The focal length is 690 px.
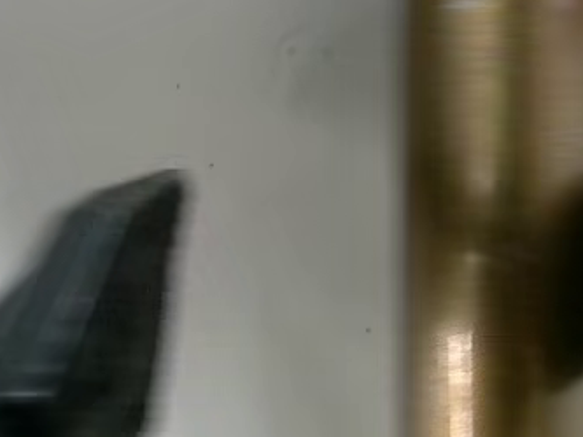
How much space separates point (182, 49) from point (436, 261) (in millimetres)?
54

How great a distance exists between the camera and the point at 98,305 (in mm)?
69

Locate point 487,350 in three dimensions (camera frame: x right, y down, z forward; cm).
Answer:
(2.4, 1.6, 8.6)

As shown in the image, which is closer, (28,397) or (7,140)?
(28,397)

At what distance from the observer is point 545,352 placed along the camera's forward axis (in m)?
0.085

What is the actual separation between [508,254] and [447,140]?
0.016 metres

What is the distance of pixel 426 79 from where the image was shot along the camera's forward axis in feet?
0.280

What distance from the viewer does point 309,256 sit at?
11.0 centimetres

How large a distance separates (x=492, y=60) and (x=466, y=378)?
1.58 inches

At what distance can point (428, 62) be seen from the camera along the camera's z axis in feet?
0.277

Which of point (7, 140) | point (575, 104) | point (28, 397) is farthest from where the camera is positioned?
point (7, 140)

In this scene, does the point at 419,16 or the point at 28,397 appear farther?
the point at 419,16

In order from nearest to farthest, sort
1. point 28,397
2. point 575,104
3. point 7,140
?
point 28,397 < point 575,104 < point 7,140

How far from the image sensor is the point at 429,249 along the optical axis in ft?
0.290

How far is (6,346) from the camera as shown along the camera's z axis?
0.212 feet

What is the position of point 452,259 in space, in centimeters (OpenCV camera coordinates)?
(2.0, 0.5, 8.6)

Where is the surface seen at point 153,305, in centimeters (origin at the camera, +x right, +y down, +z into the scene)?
(-1.7, 1.1, 8.6)

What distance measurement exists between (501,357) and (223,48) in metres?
0.063

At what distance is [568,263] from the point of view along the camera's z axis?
8.4cm

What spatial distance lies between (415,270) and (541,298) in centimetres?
1.6

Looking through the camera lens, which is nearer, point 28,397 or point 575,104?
point 28,397

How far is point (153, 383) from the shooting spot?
8.9cm

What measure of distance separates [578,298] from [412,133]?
0.030 meters
